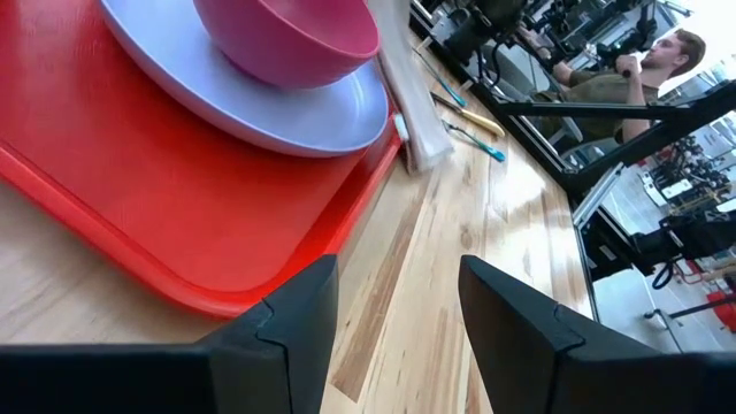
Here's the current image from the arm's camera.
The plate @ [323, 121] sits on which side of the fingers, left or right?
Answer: left
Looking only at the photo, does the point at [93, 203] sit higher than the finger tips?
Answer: yes
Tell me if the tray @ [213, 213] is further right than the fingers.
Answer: no
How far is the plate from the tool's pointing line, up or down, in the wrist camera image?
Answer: 1.7cm up
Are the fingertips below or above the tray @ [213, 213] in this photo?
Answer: below
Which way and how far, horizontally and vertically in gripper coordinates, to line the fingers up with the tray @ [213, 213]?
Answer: 10.3cm left, 2.1cm down
